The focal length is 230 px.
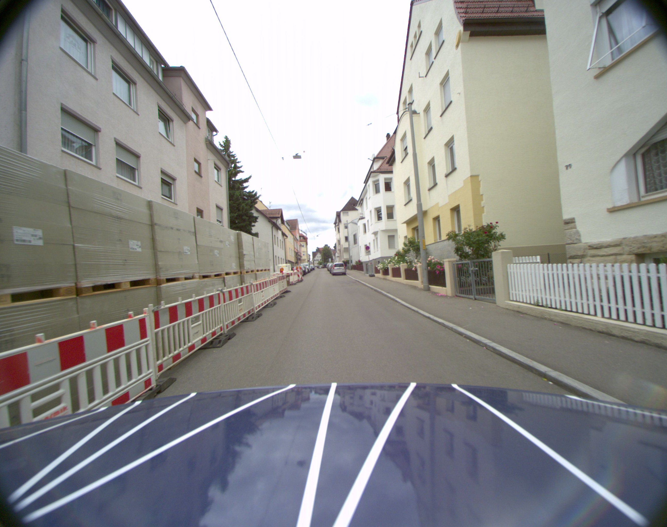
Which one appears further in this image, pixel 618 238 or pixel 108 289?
pixel 618 238

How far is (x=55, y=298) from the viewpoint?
232 centimetres

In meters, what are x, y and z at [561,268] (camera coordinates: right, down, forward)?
(9.81, 0.08, 10.13)

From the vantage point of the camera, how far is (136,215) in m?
3.48

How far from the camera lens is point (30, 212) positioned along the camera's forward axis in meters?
2.16

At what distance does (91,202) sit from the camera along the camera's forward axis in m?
2.77

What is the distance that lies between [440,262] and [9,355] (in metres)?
14.2

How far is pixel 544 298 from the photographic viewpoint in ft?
16.1

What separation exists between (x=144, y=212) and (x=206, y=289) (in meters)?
2.15

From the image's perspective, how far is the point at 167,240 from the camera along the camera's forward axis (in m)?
4.07

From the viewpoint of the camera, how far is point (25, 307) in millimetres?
2085

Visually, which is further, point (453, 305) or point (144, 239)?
point (453, 305)

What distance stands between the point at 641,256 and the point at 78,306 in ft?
30.5

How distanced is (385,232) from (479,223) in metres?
16.8

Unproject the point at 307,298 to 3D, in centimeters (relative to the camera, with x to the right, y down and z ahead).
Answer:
(-131, 156, 1119)

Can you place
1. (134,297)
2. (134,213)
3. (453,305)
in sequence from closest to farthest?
(134,213) < (134,297) < (453,305)

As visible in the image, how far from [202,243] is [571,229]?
9.18 metres

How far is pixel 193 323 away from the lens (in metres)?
4.24

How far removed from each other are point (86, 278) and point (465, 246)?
32.3ft

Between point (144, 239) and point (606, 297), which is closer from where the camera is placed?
point (144, 239)

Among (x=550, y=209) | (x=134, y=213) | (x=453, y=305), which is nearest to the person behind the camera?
(x=134, y=213)

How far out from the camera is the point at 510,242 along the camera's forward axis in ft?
33.0

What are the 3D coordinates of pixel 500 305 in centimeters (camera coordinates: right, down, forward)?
(424, 100, 599)
